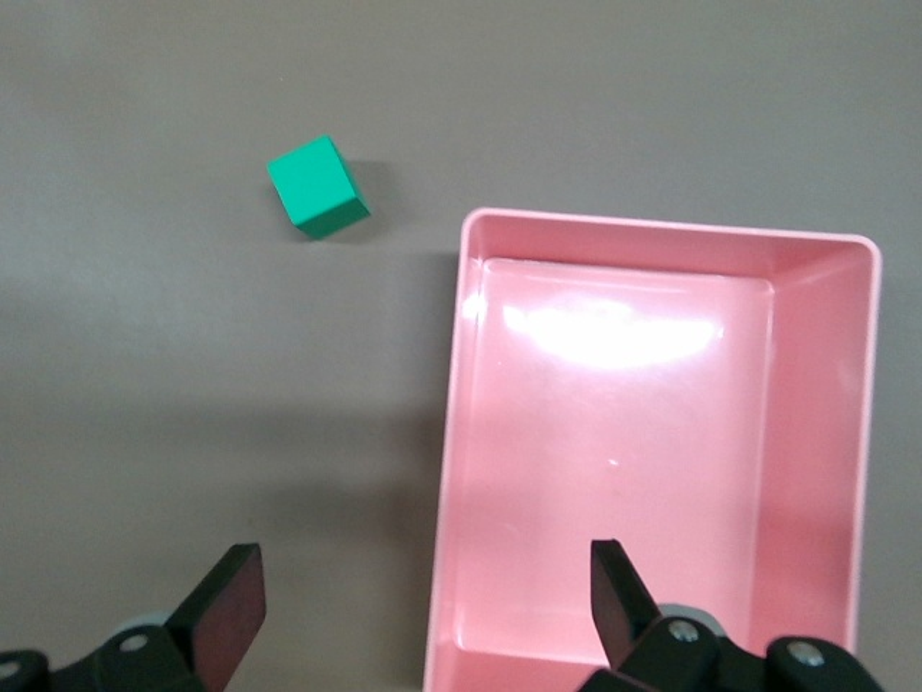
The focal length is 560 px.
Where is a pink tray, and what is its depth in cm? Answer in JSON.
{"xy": [660, 395], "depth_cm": 41.7}
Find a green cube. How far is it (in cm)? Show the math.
Position in the image: (319, 191)
Edge pixels: (297, 150), (337, 230)
Size in pixels = √((337 - 297)² + (230 - 150)²) = 89 px
True size ≈ 6.2 cm
Distance from the camera = focal length × true size / size in pixels = 560 × 6.2 / 89 = 39.0 cm
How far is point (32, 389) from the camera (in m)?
0.440
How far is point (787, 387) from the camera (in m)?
0.390
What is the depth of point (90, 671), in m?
0.099
